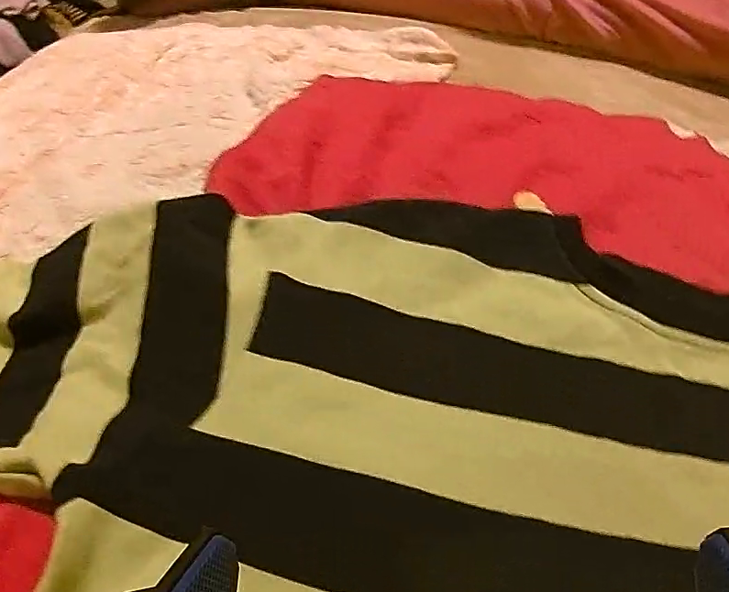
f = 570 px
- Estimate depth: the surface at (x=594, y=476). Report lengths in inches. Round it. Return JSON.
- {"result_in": 7}
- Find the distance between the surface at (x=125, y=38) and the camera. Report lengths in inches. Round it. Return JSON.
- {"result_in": 28}
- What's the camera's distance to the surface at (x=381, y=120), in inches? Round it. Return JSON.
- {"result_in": 15}
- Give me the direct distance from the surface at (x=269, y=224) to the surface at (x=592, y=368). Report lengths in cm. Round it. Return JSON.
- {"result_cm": 16}
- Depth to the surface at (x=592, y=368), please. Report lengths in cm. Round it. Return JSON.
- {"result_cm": 22}
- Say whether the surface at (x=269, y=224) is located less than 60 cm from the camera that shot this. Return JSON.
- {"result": true}
